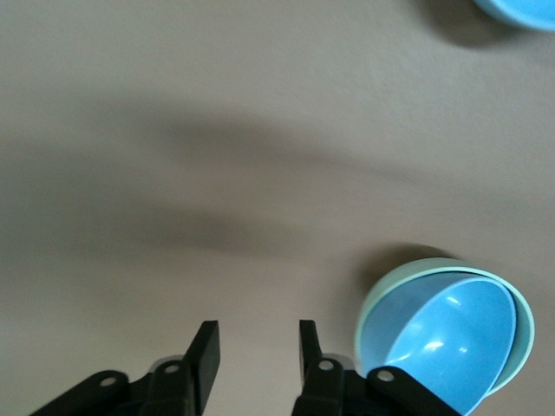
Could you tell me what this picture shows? A black two-fingered gripper is over a plain pale surface, with a shiny blue bowl sitting inside a pale green one and part of another blue item at the top right corner.
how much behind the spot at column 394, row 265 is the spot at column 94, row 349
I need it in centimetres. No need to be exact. Around 6 centimetres
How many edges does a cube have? A cube has twelve edges.
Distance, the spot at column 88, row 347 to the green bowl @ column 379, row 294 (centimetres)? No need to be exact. Around 31 centimetres
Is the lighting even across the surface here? No, soft, blurry shadows fall across parts of it.
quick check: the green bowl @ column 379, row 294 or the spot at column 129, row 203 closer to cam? The green bowl @ column 379, row 294
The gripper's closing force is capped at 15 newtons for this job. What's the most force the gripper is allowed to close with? It is capped at 15 newtons.
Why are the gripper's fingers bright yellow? They aren't yellow; the gripper's fingers are black.
